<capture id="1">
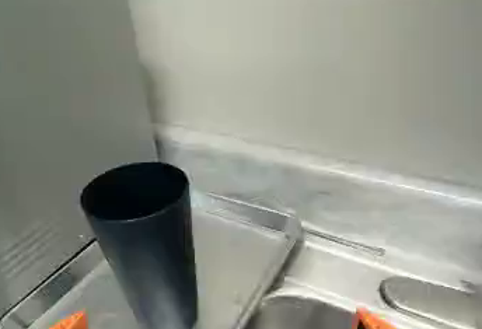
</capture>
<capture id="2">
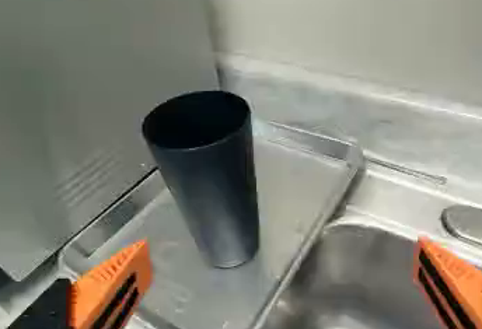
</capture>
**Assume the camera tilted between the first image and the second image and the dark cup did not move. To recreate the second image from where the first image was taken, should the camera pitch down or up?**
down

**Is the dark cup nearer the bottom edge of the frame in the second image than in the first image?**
no

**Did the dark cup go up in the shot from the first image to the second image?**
yes

